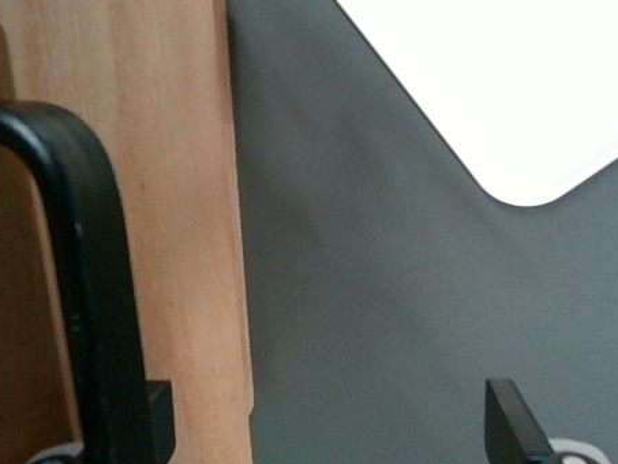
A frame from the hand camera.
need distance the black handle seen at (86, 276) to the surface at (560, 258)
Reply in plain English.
Best guess: 0.309 metres.
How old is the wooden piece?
I can't tell its age from the photo.
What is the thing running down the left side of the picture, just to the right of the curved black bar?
It is a light brown wooden panel or board.
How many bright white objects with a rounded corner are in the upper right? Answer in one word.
One
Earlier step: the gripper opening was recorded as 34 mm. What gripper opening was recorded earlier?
34 mm
